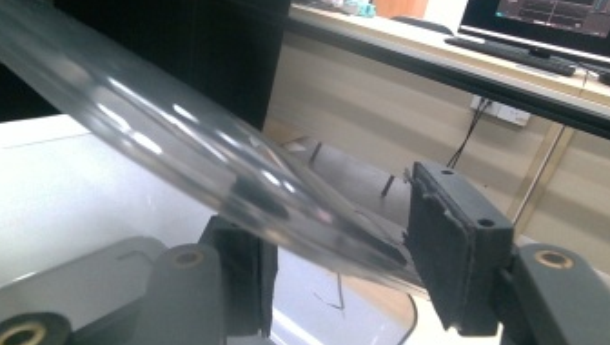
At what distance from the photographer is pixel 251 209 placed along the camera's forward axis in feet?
0.262

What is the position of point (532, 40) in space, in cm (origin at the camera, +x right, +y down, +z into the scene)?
(83.5, -48.2, 141.9)

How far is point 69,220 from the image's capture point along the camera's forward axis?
27.7cm

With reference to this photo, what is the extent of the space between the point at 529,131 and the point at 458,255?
1298mm

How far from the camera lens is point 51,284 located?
269mm

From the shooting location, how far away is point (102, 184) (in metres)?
0.283

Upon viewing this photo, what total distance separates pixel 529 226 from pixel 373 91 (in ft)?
2.313

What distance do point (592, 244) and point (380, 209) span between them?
0.792 m

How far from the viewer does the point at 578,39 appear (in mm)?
1325

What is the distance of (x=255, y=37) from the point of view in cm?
127.1

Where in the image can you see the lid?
[151,137]

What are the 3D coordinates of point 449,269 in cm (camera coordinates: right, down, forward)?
(2.8, 1.9, 7.6)

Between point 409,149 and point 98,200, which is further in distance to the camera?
point 409,149

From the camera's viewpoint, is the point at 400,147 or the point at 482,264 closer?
the point at 482,264

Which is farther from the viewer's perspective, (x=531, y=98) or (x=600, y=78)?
(x=600, y=78)

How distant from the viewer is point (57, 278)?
27.4 centimetres

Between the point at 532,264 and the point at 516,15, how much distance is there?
1667 mm

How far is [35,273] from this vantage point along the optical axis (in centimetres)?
27.5
